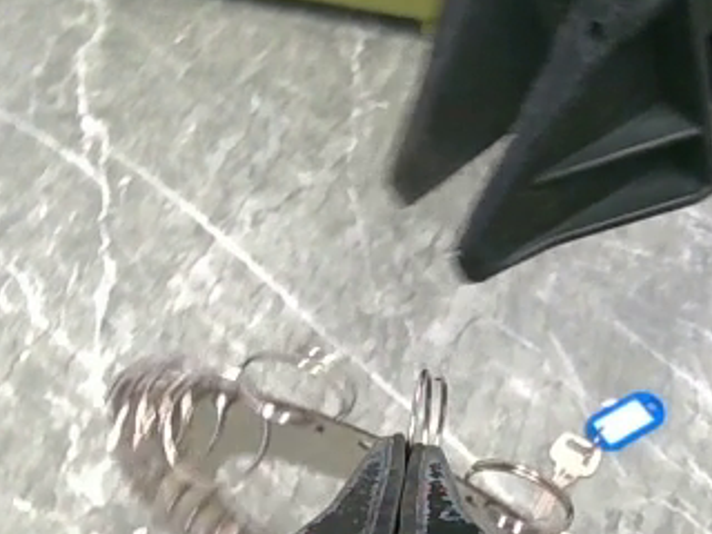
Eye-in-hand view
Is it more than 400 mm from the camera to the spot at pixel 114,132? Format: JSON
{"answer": true}
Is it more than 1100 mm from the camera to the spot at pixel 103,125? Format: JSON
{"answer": false}
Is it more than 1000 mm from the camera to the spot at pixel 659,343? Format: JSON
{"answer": false}
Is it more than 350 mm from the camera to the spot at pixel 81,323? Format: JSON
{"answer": true}
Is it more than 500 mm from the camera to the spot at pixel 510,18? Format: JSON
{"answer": false}
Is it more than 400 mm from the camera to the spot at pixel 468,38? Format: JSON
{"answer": false}
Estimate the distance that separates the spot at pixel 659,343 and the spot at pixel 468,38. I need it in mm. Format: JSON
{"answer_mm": 272}
